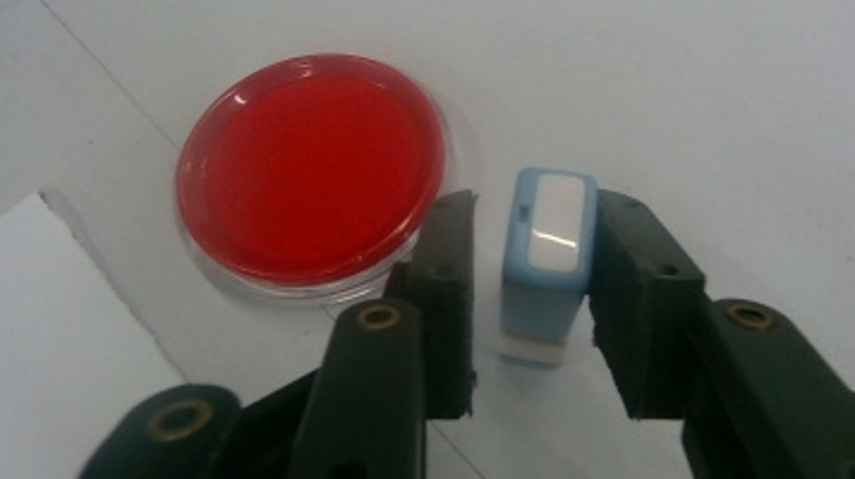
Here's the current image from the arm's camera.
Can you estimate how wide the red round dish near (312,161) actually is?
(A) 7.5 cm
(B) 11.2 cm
(A)
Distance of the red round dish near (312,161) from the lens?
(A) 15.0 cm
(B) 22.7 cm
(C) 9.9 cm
(A)
